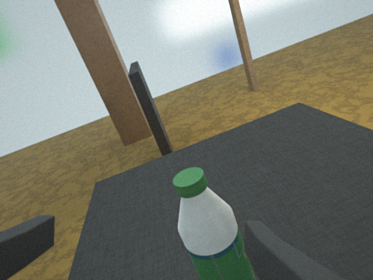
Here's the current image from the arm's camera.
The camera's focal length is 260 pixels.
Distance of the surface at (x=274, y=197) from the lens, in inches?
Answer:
Roughly 17.0 in
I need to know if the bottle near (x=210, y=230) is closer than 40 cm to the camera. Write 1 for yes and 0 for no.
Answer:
1
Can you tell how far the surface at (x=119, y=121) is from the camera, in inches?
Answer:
Roughly 112.1 in
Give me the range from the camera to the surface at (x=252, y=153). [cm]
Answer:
Roughly 58.0 cm
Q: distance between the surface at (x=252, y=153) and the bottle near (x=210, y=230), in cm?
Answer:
Roughly 37.0 cm
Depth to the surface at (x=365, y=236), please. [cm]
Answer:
Roughly 32.1 cm
